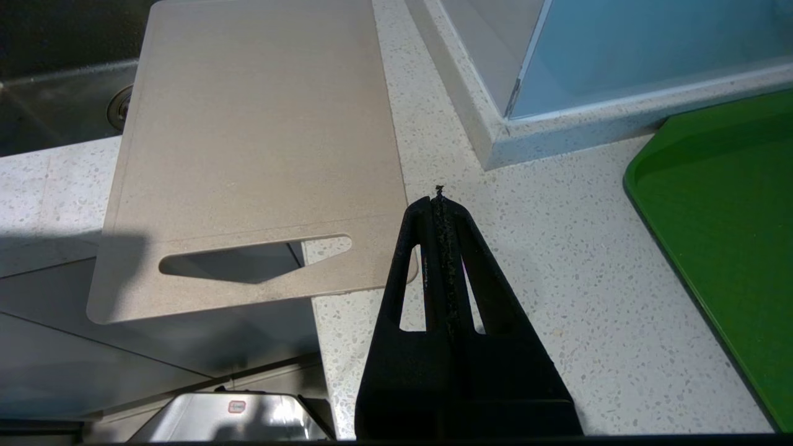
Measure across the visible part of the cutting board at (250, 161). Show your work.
True size ≈ 25.2 cm
Endpoints: (118, 161), (399, 161)
Size in pixels = 399 - 118 = 281 px
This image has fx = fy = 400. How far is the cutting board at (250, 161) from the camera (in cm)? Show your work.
Distance from the camera = focal length × true size / size in pixels = 400 × 25.2 / 281 = 35.9 cm
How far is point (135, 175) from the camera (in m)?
0.348
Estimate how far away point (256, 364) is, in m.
0.974
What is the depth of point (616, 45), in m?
0.284
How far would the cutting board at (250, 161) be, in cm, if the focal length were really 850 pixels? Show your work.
Distance from the camera = focal length × true size / size in pixels = 850 × 25.2 / 281 = 76.2 cm
